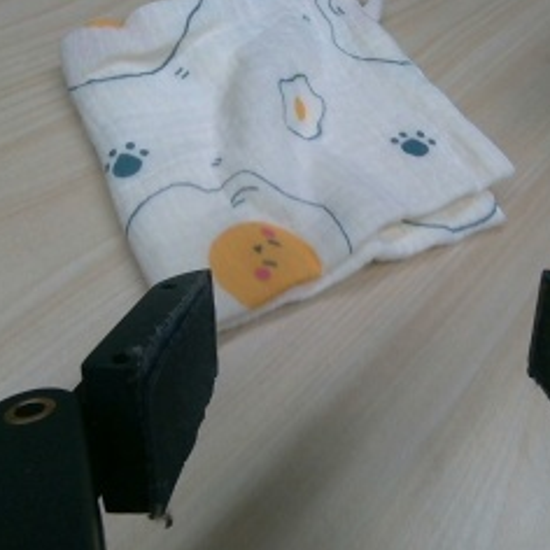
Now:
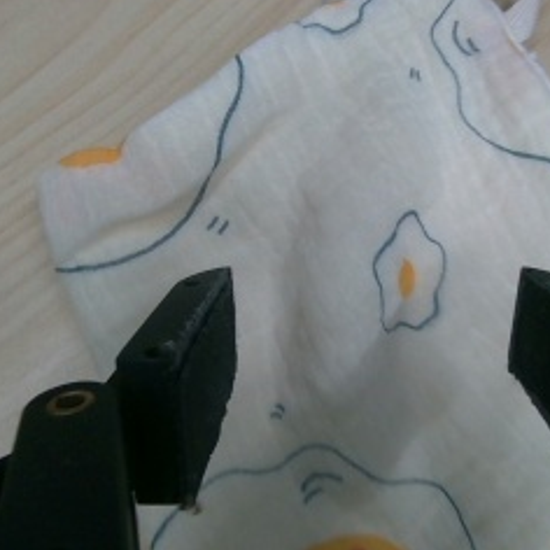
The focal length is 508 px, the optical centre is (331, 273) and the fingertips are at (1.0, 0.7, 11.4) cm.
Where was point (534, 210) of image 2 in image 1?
[377, 84]
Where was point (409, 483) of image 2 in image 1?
[303, 201]
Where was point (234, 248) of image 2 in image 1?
[191, 86]
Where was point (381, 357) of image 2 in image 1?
[287, 149]
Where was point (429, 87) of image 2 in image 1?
[315, 25]
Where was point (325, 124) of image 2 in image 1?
[251, 30]
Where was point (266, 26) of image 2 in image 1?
out of view
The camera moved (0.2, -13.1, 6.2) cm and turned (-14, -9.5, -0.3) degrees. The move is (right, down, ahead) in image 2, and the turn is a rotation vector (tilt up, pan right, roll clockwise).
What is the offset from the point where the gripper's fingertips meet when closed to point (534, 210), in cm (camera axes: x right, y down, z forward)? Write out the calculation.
Same point in image 1: (377, 84)
Lens distortion: small
With the camera's turn undone = (377, 84) rotated by (14, 9.5, 0.3) degrees = (479, -84)
Parallax in y = -84 - 210 = -294 px
Pixels from centre = -84 - 273 = -357 px
Depth = (focal length * move down - pixels from centre * move ahead) / parallax = (508 * (-13.1) - (-357) * 6.2) / (-294) = (-6654.8 - (-2213.4)) / (-294) = -4441.4 / (-294) = 15.1 cm
Right of the camera = (x - centre x) * depth / focal length = (534 - 331) * 15.1 / 508 = 6.0 cm
Down from the camera = (y - centre y) * depth / focal length = (210 - 273) * 15.1 / 508 = -1.9 cm
From the fingertips = (right, down, depth) - fingertips = (6.0, -1.9, 15.1) - (1.0, 0.7, 11.4) = (5.0, -2.6, 3.7) cm
Is that point where the fingertips would close? no
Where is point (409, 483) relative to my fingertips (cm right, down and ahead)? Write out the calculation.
Same point in image 1: (303, 201)
Lens distortion: small
With the camera's turn undone = (303, 201) rotated by (14, 9.5, 0.3) degrees = (390, 66)
Parallax in y = 66 - 483 = -417 px
Pixels from centre = 66 - 273 = -207 px
Depth = (focal length * move down - pixels from centre * move ahead) / parallax = (508 * (-13.1) - (-207) * 6.2) / (-417) = (-6654.8 - (-1283.4)) / (-417) = -5371.4 / (-417) = 12.9 cm
Right of the camera = (x - centre x) * depth / focal length = (409 - 331) * 12.9 / 508 = 2.0 cm
Down from the camera = (y - centre y) * depth / focal length = (483 - 273) * 12.9 / 508 = 5.3 cm
From the fingertips = (right, down, depth) - fingertips = (2.0, 5.3, 12.9) - (1.0, 0.7, 11.4) = (1.0, 4.6, 1.5) cm
Is that point where the fingertips would close? no
